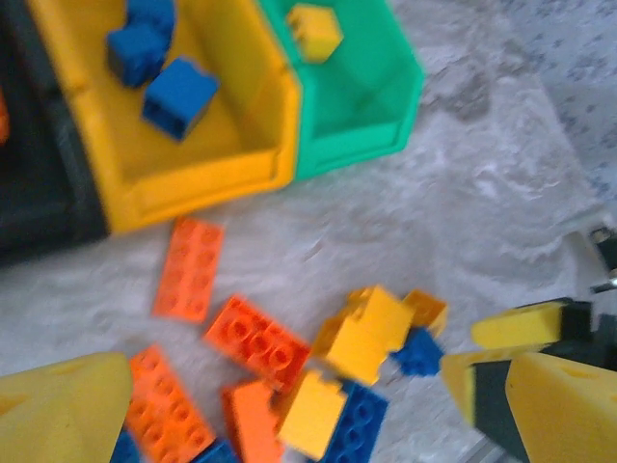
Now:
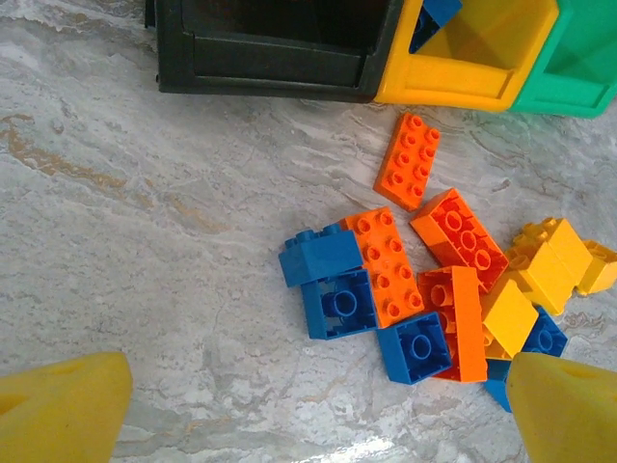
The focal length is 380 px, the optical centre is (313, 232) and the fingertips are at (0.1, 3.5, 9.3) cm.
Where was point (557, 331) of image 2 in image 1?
[377, 397]
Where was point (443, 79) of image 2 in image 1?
[194, 184]
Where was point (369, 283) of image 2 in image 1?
[135, 443]
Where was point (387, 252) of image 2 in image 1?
[156, 397]
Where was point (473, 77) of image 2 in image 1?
[232, 171]
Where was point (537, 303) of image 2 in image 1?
[349, 379]
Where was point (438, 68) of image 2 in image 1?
[179, 177]
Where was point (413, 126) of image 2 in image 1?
[185, 234]
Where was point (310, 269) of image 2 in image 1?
out of view
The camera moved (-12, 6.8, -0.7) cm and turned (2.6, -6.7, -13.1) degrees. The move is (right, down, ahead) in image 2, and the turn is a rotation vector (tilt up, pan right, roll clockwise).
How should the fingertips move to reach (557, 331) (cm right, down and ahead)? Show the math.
Match in image 1: (377, 397)
Lens distortion: small
With the camera's turn undone = (377, 397) rotated by (-2.6, 6.7, 13.1) degrees = (382, 438)
Shift in x = 382 − 557 = -175 px
Pixels from centre = 382 − 313 = 69 px
Depth = (focal length × move right − pixels from centre × move ahead) ÷ shift = (380 × (-12) − 69 × (-0.7)) ÷ (-175) = (-4560 − (-48.3)) ÷ (-175) = -4511.7 ÷ (-175) = 25.8 cm
Right of the camera ≈ 16.9 cm
Down from the camera ≈ 6.8 cm
Offset = (right, down, depth) − fingertips = (16.9, 6.8, 25.8) − (0.1, 3.5, 9.3) = (16.8, 3.3, 16.5) cm
Between the fingers? no
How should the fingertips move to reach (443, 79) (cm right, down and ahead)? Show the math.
Match in image 1: (194, 184)
Lens distortion: small
With the camera's turn undone = (194, 184) rotated by (-2.6, 6.7, 13.1) degrees = (253, 182)
Shift in x = 253 − 443 = -190 px
Pixels from centre = 253 − 313 = -60 px
Depth = (focal length × move right − pixels from centre × move ahead) ÷ shift = (380 × (-12) − (-60) × (-0.7)) ÷ (-190) = (-4560 − 42) ÷ (-190) = -4602 ÷ (-190) = 24.2 cm
Right of the camera = (x − centre x) × depth ÷ focal length = (443 − 313) × 24.2 ÷ 380 = 8.3 cm
Down from the camera = (y − centre y) × depth ÷ focal length = (79 − 232) × 24.2 ÷ 380 = -9.7 cm
Offset = (right, down, depth) − fingertips = (8.3, -9.7, 24.2) − (0.1, 3.5, 9.3) = (8.2, -13.2, 14.9) cm
Between the fingers? no
